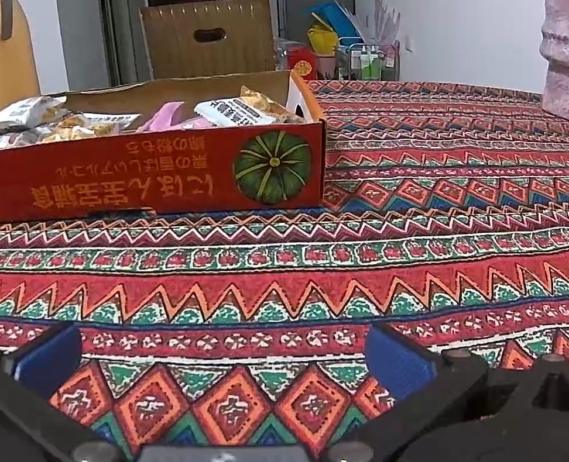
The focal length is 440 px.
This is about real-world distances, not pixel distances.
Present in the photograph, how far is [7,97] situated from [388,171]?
1.997ft

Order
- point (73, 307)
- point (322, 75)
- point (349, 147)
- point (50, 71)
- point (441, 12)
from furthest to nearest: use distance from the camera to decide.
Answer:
point (50, 71) > point (322, 75) > point (441, 12) > point (349, 147) > point (73, 307)

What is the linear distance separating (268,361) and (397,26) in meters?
2.14

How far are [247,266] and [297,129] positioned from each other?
0.348ft

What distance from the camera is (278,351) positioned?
0.21 metres

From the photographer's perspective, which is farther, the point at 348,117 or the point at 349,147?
the point at 348,117

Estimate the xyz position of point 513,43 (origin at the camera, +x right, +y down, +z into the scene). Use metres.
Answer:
(0.635, -0.492, 0.981)

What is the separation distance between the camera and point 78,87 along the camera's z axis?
2.72m

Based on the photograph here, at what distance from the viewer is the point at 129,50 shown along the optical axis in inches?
149.42

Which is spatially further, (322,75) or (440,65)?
(322,75)

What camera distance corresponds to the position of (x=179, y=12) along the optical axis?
45.64 inches

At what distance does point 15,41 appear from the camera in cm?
56.7

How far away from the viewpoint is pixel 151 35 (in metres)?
1.14

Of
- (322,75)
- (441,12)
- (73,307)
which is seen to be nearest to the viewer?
(73,307)

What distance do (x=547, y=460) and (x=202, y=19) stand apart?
1342 mm

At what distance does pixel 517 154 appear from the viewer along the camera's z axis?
0.46 meters

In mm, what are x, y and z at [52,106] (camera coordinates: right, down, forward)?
(-224, -123, 369)

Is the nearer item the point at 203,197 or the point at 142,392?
the point at 142,392

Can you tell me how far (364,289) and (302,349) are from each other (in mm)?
61

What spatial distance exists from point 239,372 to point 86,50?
330.4 cm

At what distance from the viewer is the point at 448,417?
7.3 centimetres

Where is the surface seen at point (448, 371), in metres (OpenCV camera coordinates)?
(0.036, 0.030, 0.086)

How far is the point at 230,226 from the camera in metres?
0.32
